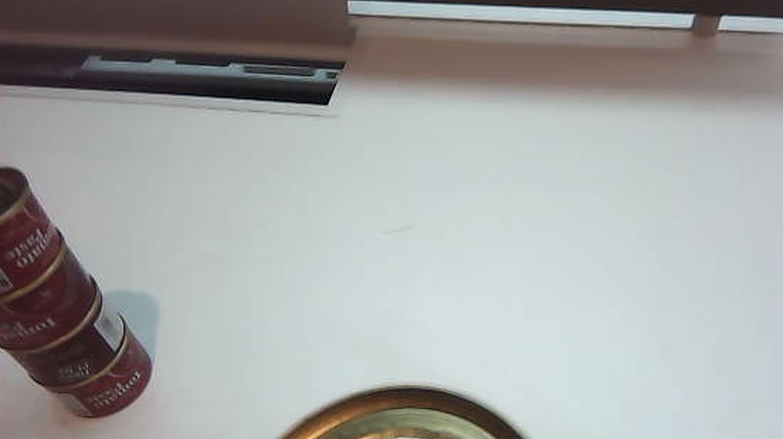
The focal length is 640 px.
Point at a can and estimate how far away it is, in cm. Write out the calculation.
Location: (26, 241)
Opposite edges: (25, 179), (25, 285)
Apparent size = 285 − 179 = 106 px
True size ≈ 4.7 cm
Depth = focal length × true size ÷ apparent size = 640 × 4.7 ÷ 106 = 28.4 cm
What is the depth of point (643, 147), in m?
0.507
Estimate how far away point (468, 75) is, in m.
0.574
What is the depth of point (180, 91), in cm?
57.3
